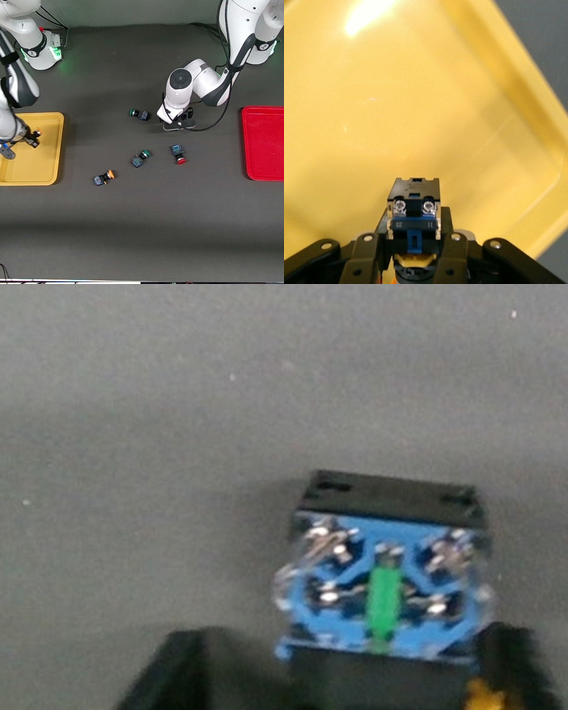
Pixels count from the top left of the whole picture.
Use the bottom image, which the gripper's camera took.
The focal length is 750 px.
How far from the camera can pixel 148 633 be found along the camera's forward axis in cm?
17.0

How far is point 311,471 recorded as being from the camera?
0.153m

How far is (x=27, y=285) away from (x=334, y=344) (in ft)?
0.202

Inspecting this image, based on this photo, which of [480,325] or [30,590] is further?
[30,590]

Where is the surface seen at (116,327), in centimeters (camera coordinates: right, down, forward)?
(-3.3, -3.4, 15.1)

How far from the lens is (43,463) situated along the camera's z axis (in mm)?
162

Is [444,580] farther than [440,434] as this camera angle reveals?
No

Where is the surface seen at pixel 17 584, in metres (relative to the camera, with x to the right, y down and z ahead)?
(-0.056, 0.018, 0.171)

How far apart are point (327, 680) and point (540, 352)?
7.3 cm

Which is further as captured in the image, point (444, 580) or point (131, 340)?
point (131, 340)

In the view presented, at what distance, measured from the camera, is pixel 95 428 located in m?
0.158

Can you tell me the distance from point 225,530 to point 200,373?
33 mm

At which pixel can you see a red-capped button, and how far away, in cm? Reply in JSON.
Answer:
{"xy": [384, 587], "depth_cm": 12.5}

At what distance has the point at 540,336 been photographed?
137 millimetres

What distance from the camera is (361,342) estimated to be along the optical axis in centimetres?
14.3

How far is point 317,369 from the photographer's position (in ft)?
0.480

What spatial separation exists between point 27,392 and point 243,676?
75mm

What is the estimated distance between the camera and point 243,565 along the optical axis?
0.529 ft
